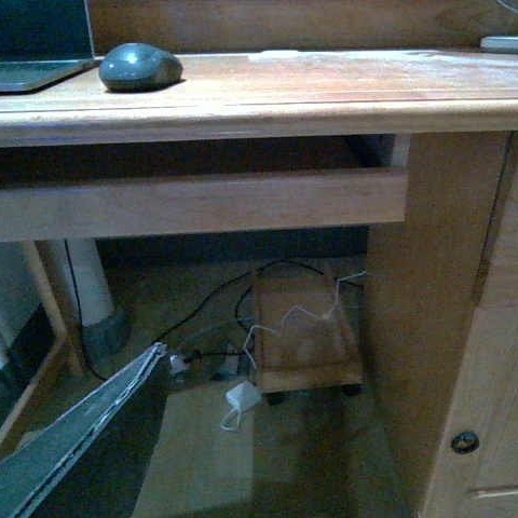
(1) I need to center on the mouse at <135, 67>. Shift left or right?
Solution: Left.
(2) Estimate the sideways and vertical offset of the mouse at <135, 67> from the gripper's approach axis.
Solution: Left 16.1 centimeters / up 3.1 centimeters.
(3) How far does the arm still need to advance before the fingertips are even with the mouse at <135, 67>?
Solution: Approximately 33.9 centimeters.
